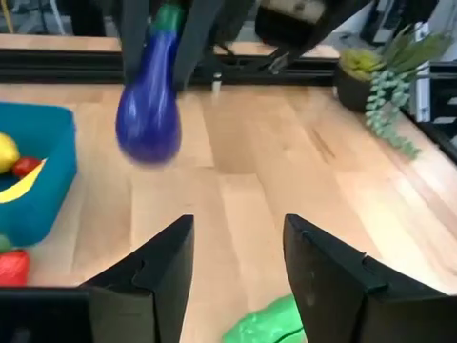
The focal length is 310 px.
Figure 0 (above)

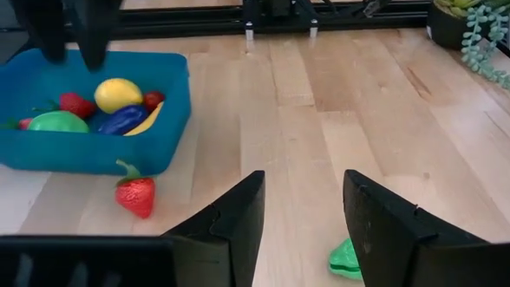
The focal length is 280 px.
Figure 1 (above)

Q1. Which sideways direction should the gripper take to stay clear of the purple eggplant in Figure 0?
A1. right

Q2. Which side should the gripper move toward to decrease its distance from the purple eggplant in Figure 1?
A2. left

